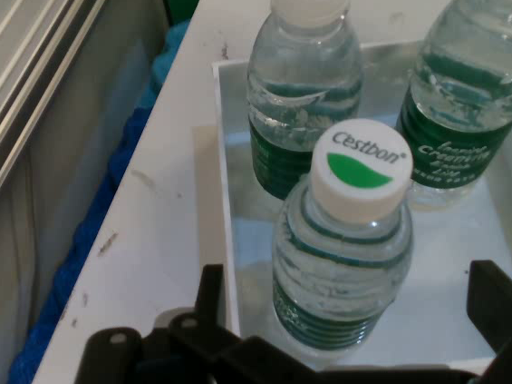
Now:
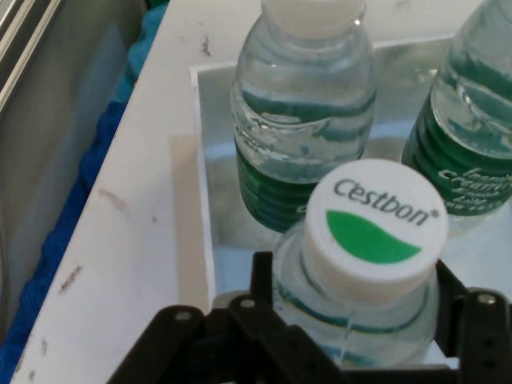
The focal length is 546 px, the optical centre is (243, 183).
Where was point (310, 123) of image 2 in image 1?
[310, 97]
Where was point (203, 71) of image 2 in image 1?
[223, 66]
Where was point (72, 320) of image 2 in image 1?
[110, 278]
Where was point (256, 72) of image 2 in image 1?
[266, 58]
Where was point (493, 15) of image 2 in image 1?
[454, 15]
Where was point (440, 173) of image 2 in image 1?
[420, 149]
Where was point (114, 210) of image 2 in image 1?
[145, 188]
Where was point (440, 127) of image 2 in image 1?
[418, 109]
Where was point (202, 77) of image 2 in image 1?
[222, 71]
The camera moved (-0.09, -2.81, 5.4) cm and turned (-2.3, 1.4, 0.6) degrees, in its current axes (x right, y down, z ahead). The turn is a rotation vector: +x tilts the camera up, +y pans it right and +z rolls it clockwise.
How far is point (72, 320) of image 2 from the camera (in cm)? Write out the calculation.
In image 1: (110, 278)
Lens distortion: small
Without the rotation = (110, 278) rotated by (2.3, -1.4, -0.6) degrees = (98, 258)
Parallax in y = 258 - 320 = -62 px
Pixels from centre = 258 - 183 = 75 px
Depth = (focal length * move down - pixels from centre * move ahead) / parallax = (546 * (-2.81) - 75 * 5.4) / (-62) = (-1534.26 - 405) / (-62) = -1939.26 / (-62) = 31.3 cm
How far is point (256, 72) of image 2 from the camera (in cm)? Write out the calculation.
In image 1: (266, 58)
Lens distortion: small
Without the rotation = (266, 58) rotated by (2.3, -1.4, -0.6) degrees = (251, 35)
Parallax in y = 35 - 72 = -37 px
Pixels from centre = 35 - 183 = -148 px
Depth = (focal length * move down - pixels from centre * move ahead) / parallax = (546 * (-2.81) - (-148) * 5.4) / (-37) = (-1534.26 - (-799.2)) / (-37) = -735.06 / (-37) = 19.9 cm
